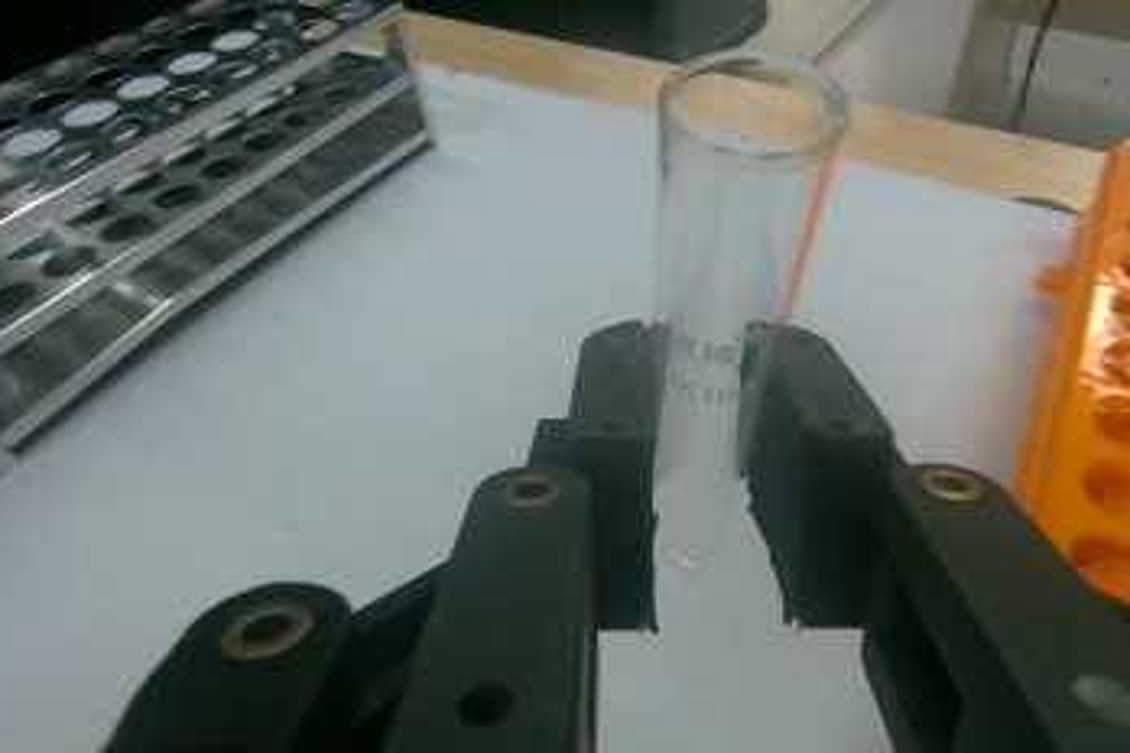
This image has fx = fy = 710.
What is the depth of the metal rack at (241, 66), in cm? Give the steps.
True span ≈ 11.2 cm
Edges: (55, 66), (223, 282)
Apparent span = √((223 - 55)² + (282 - 66)²) = 274 px
Distance = focal length × true span / apparent span = 710 × 11.2 / 274 = 29.0 cm
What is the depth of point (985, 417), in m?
0.24
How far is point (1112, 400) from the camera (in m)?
0.18
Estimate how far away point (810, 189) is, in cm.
7.0
